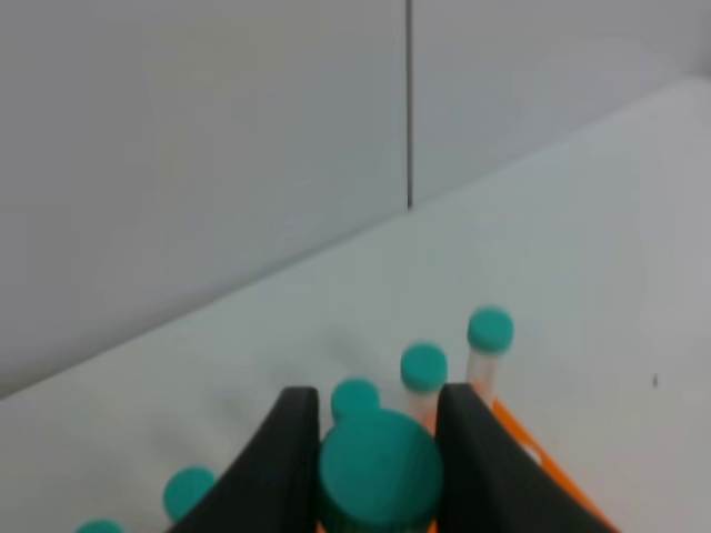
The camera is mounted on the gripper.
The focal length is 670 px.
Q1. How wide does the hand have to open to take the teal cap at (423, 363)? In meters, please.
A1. about 0.019 meters

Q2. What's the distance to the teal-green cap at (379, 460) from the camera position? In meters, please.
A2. about 0.106 meters

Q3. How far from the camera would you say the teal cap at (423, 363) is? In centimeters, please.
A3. about 28.7 centimeters

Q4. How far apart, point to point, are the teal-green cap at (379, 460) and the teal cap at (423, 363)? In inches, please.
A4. about 7.2 inches

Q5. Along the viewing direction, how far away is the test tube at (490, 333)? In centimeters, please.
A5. about 30.1 centimeters

